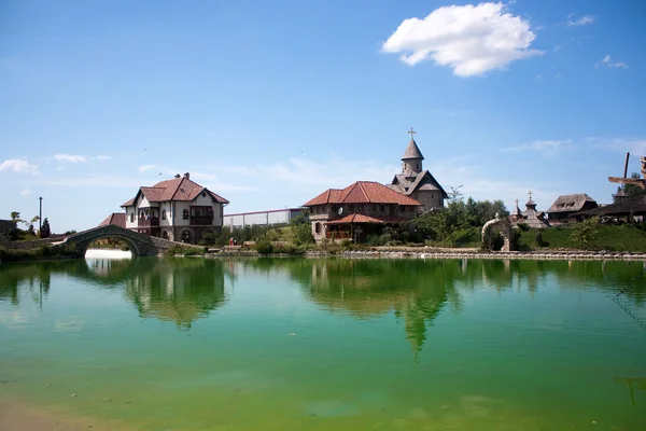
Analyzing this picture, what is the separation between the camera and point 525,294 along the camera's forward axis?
67.3 feet

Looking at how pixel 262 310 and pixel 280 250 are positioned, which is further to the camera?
pixel 280 250

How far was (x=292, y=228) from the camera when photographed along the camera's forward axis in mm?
52969

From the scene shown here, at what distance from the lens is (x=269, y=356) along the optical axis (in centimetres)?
1184

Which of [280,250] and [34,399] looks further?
[280,250]

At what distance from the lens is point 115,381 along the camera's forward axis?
33.2ft

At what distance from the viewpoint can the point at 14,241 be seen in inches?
1606

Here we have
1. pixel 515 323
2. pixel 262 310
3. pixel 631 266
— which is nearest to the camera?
pixel 515 323

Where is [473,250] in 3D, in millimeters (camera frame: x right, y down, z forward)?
(11351, 2644, 40844)

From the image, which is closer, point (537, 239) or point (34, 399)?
point (34, 399)

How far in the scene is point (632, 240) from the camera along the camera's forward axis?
38000 millimetres

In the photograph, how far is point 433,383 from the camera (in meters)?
9.85

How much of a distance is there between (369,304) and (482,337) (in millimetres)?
5765

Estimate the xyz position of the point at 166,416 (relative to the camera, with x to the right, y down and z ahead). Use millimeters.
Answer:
(-2452, 3144, 8461)

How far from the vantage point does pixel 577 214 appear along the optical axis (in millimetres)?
57344

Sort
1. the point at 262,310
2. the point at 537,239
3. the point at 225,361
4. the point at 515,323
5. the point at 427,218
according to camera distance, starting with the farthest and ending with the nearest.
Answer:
the point at 427,218 → the point at 537,239 → the point at 262,310 → the point at 515,323 → the point at 225,361

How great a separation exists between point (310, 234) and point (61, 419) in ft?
140

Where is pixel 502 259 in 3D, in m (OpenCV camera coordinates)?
(12.35, 3.00, 37.22)

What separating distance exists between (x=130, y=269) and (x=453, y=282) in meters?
20.9

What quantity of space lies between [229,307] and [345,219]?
1242 inches

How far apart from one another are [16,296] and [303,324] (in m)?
13.3

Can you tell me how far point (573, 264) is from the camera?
32.1 m

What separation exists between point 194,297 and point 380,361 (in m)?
11.6
